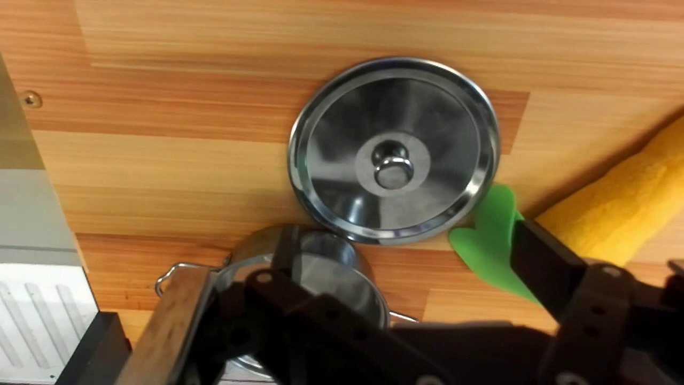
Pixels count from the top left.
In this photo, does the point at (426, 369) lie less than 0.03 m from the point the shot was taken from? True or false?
False.
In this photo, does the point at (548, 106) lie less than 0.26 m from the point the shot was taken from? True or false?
True.
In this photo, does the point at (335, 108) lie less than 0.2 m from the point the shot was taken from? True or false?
True.
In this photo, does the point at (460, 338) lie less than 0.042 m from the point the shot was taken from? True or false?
False.
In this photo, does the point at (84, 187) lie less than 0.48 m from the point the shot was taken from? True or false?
True.
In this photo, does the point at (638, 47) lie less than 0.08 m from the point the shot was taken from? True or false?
False.
